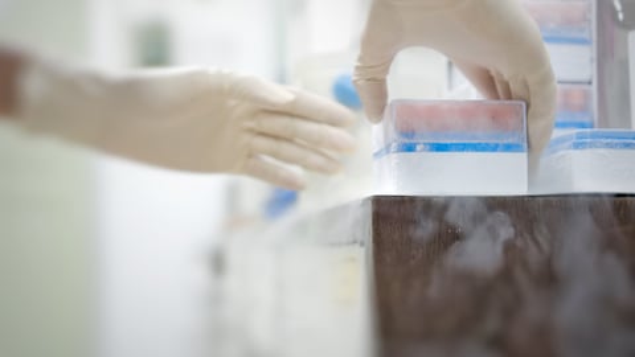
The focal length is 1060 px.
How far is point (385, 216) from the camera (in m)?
0.89
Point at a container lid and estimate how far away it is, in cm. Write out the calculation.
Position in the image: (453, 127)
Edge pixels: (376, 128), (524, 124)
Size in the image = √((524 − 376)² + (128 − 124)²) = 148 px
Physical size ≈ 13.2 cm
Distance from the camera = focal length × physical size / size in the image = 1060 × 13.2 / 148 = 94.5 cm
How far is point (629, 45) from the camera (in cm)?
101.8
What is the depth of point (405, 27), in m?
0.96
